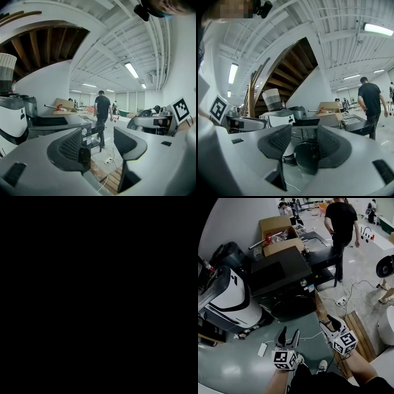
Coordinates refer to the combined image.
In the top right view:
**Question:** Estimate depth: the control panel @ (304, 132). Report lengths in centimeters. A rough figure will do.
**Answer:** 57

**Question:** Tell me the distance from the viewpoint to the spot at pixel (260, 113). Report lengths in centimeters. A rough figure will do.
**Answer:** 196

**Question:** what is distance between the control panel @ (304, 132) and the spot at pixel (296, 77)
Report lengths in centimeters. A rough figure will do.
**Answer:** 177

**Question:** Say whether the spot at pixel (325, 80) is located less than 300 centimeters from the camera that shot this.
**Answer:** Yes.

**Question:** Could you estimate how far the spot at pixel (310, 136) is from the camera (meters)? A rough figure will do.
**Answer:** 0.53

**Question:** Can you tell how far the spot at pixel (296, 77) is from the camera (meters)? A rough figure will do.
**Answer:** 1.97

